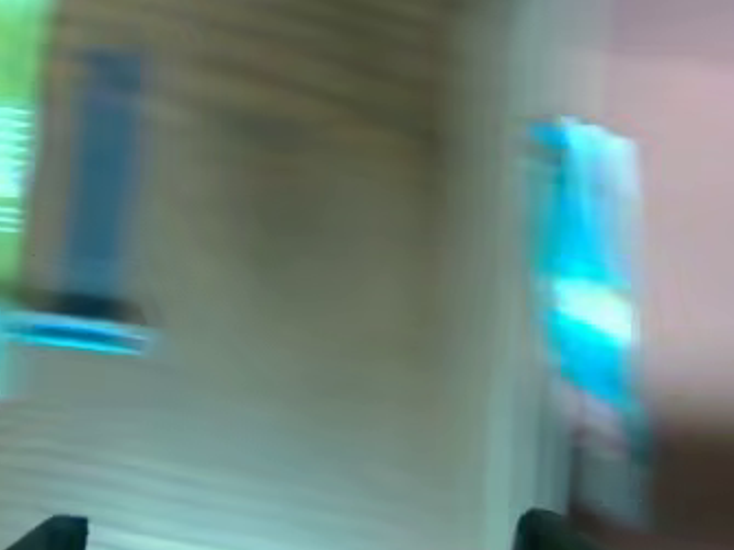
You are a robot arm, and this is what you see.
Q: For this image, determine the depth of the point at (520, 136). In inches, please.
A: About 11.4 inches from the camera.
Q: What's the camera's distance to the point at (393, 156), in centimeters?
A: 28.2 centimeters.
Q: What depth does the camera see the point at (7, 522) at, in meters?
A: Depth: 0.247 meters.
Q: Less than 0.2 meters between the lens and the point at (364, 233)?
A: No.
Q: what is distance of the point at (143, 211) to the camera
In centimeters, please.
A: The camera is 26.4 centimeters from the point at (143, 211).
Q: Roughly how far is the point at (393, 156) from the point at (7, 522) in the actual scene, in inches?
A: roughly 7.9 inches
